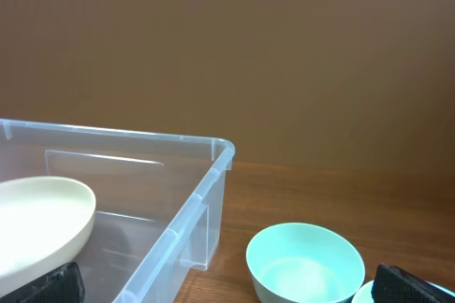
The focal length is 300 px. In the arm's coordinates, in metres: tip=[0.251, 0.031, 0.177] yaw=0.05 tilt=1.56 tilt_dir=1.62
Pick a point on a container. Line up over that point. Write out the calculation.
Container: pixel (154, 173)
Going straight down, the gripper lands: below the picture
Error right in the picture: about -0.108 m
Error up in the picture: about 0.294 m
Picture right, in the arm's axes = (cos(yaw), sin(yaw)) = (cos(0.05), sin(0.05)) = (0.999, 0.050)
Picture up, in the arm's axes = (-sin(yaw), cos(yaw)) = (-0.050, 0.999)
Move = error right * picture right + error up * picture up = -0.108 * (0.999, 0.050) + 0.294 * (-0.050, 0.999) = (-0.123, 0.288) m
New position = tip + move = (0.251, 0.031) + (-0.123, 0.288) = (0.128, 0.319) m
Length of the move = sqrt((-0.123)^2 + 0.288^2) = 0.313 m
Already lined up (within 0.02 m)? 0.313 >= 0.02, so no
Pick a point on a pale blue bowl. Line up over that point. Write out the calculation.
Pale blue bowl: pixel (304, 261)
Going straight down, the gripper lands: below the picture
Error right in the picture: about 0.084 m
Error up in the picture: about 0.211 m
Picture right, in the arm's axes = (cos(yaw), sin(yaw)) = (cos(0.05), sin(0.05)) = (0.999, 0.050)
Picture up, in the arm's axes = (-sin(yaw), cos(yaw)) = (-0.050, 0.999)
Move = error right * picture right + error up * picture up = 0.084 * (0.999, 0.050) + 0.211 * (-0.050, 0.999) = (0.073, 0.215) m
New position = tip + move = (0.251, 0.031) + (0.073, 0.215) = (0.324, 0.246) m
Length of the move = sqrt(0.073^2 + 0.215^2) = 0.227 m
Already lined up (within 0.02 m)? 0.227 >= 0.02, so no
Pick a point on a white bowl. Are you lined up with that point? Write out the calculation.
White bowl: pixel (17, 224)
Going straight down, the gripper lands: below the picture
Error right in the picture: about -0.282 m
Error up in the picture: about 0.247 m
Picture right, in the arm's axes = (cos(yaw), sin(yaw)) = (cos(0.05), sin(0.05)) = (0.999, 0.050)
Picture up, in the arm's axes = (-sin(yaw), cos(yaw)) = (-0.050, 0.999)
Move = error right * picture right + error up * picture up = -0.282 * (0.999, 0.050) + 0.247 * (-0.050, 0.999) = (-0.294, 0.233) m
New position = tip + move = (0.251, 0.031) + (-0.294, 0.233) = (-0.043, 0.264) m
Length of the move = sqrt((-0.294)^2 + 0.233^2) = 0.375 m
Lined up (within 0.02 m)? 0.375 >= 0.02, so no
